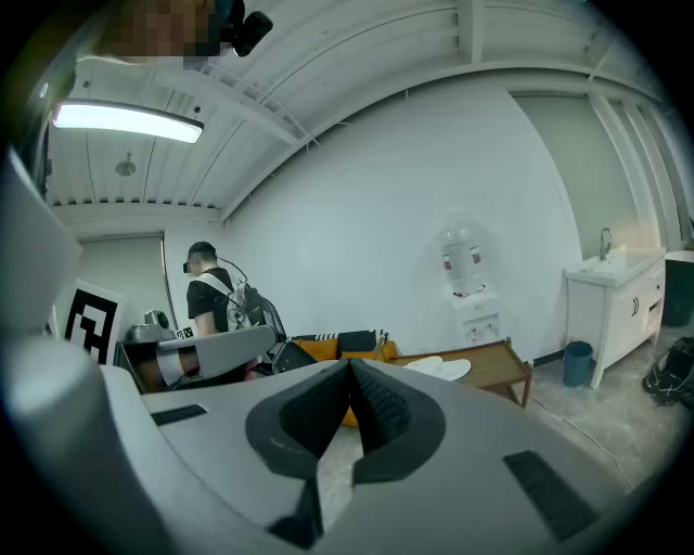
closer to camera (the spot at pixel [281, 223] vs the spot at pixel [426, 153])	The spot at pixel [426, 153]
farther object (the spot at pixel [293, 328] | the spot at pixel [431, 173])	The spot at pixel [293, 328]
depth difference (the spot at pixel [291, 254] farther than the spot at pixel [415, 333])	1.6 feet
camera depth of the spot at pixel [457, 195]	3.4 feet
